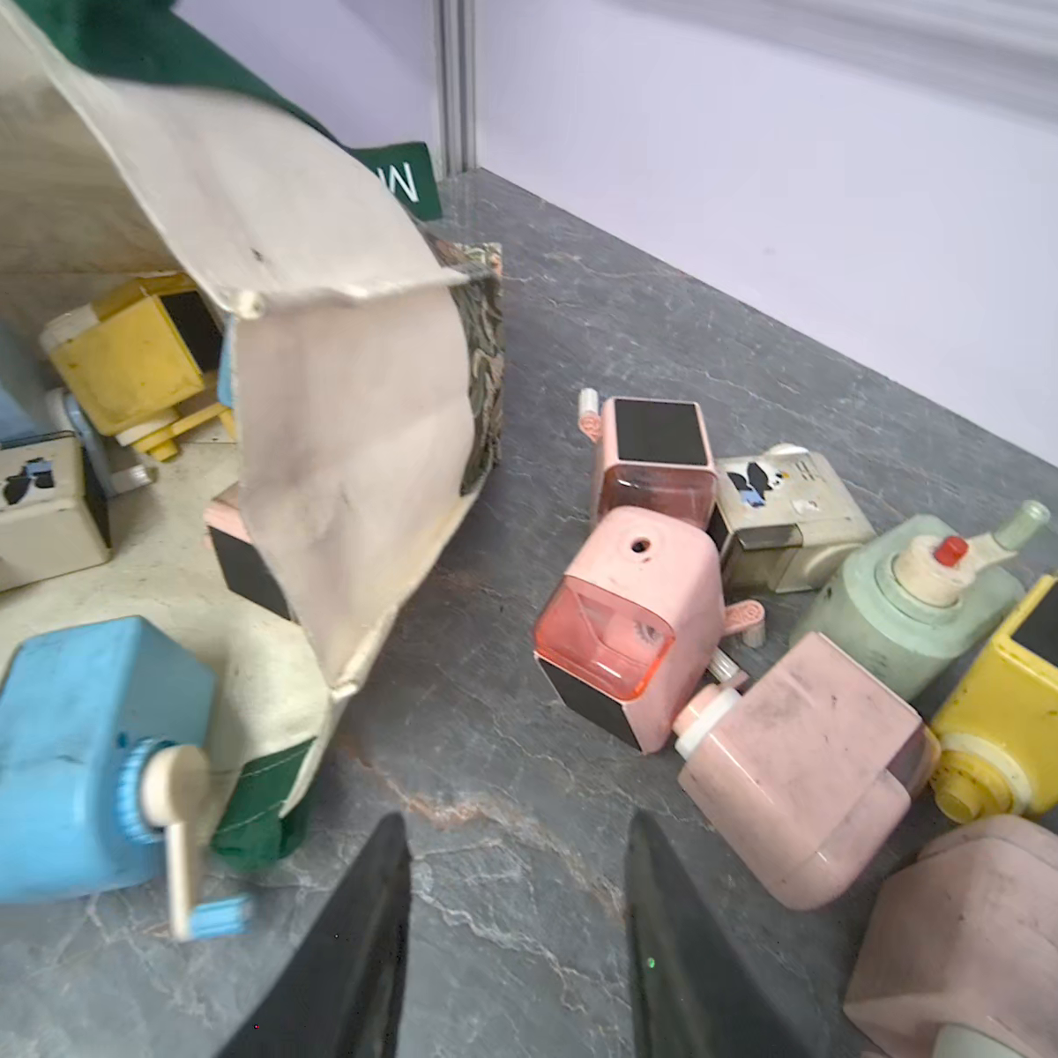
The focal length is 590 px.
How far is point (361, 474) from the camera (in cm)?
21.1
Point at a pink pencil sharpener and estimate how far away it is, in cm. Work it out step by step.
Pixel: (815, 755)
Edges: (728, 840), (874, 677)
Size in pixels = √((874 − 728)² + (840 − 677)²) = 219 px
Real size ≈ 8.4 cm
Distance = focal length × real size / size in pixels = 590 × 8.4 / 219 = 22.6 cm
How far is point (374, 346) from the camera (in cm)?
20.1
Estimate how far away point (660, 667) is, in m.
0.23
